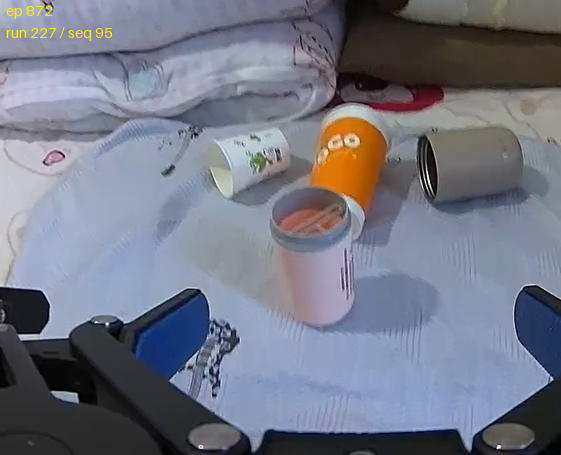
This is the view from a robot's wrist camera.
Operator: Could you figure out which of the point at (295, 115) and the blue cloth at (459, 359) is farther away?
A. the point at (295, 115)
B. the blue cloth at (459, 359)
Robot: A. the point at (295, 115)
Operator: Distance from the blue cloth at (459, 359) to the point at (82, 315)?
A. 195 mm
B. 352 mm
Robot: B. 352 mm
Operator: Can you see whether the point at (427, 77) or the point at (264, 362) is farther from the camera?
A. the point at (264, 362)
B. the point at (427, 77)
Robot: B. the point at (427, 77)
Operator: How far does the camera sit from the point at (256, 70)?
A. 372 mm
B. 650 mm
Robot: B. 650 mm
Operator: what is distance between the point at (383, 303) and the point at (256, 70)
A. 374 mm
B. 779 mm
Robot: A. 374 mm
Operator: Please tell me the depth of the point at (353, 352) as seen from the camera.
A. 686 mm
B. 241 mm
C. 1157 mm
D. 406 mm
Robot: D. 406 mm
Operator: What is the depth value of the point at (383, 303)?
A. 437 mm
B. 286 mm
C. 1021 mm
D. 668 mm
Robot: A. 437 mm
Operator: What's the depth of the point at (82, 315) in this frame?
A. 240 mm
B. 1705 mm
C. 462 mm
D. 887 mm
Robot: C. 462 mm
